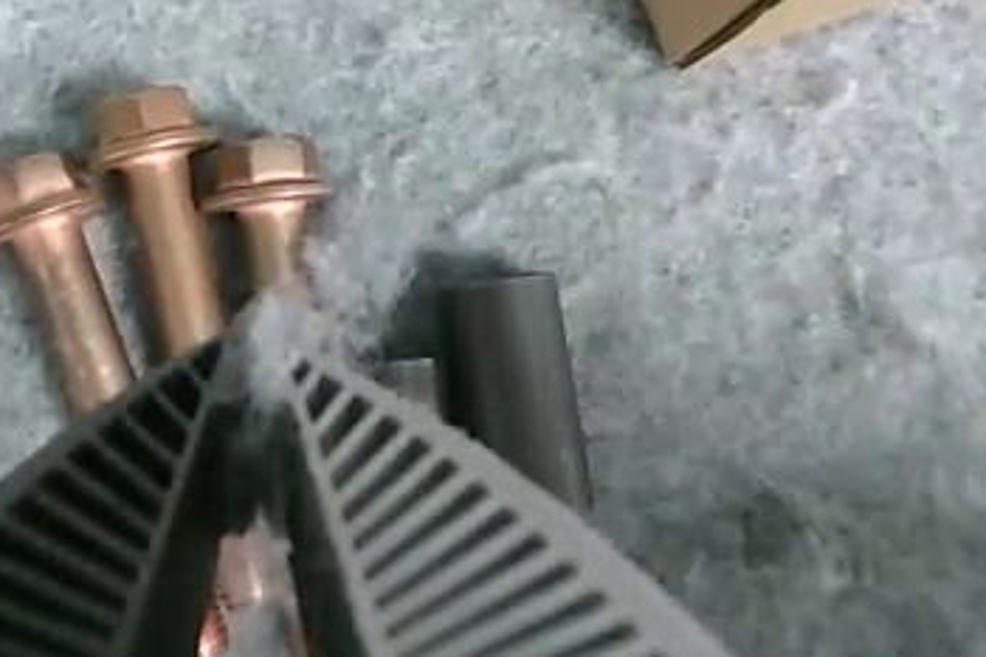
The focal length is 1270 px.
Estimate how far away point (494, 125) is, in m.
0.199
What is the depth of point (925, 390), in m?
0.194
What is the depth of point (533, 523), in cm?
9.7
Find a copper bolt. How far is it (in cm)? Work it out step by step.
Location: (269, 179)
Edge pixels: (215, 189), (305, 222)
Size in pixels = √((305 - 215)² + (222 - 189)²) = 96 px
Real size ≈ 1.4 cm
Depth = focal length × real size / size in pixels = 1270 × 1.4 / 96 = 18.5 cm
